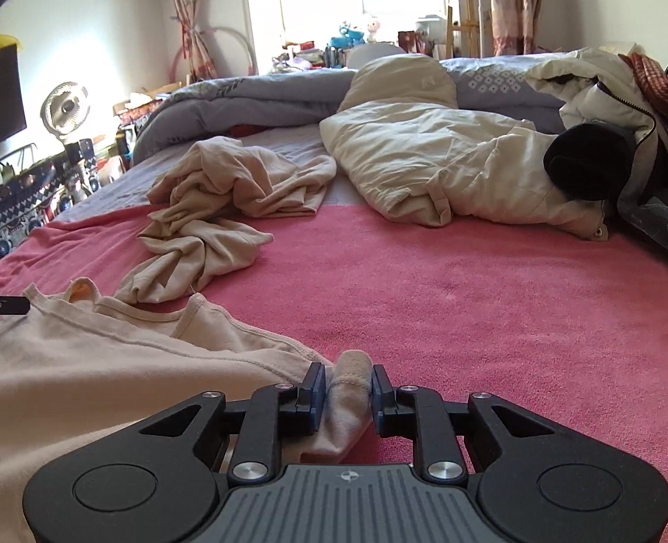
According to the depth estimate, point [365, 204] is thirty-nine centimetres from the camera.
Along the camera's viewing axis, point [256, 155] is thirty-seven centimetres out.
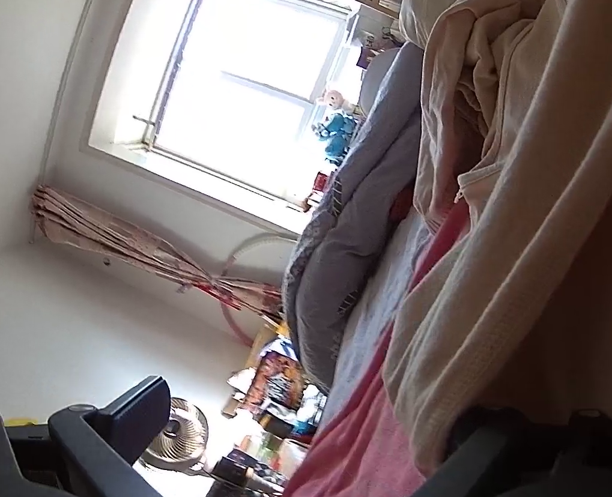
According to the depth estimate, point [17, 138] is two hundred twenty-eight centimetres from the camera.
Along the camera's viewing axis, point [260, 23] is two hundred ninety-three centimetres out.
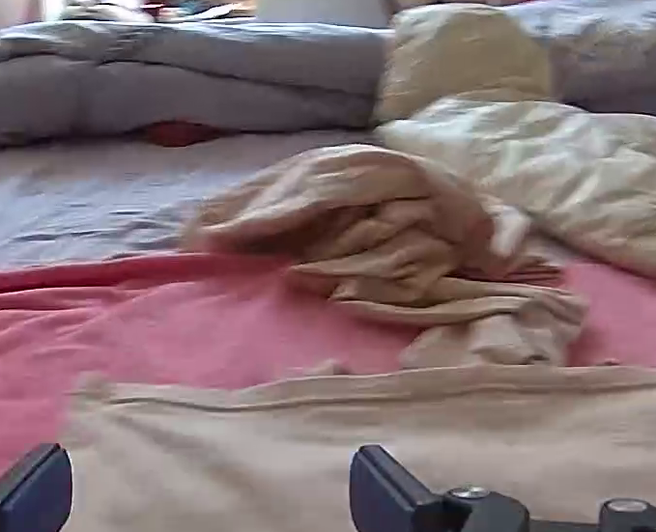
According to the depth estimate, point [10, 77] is ninety-eight centimetres from the camera.
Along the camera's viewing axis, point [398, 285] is forty-eight centimetres out.
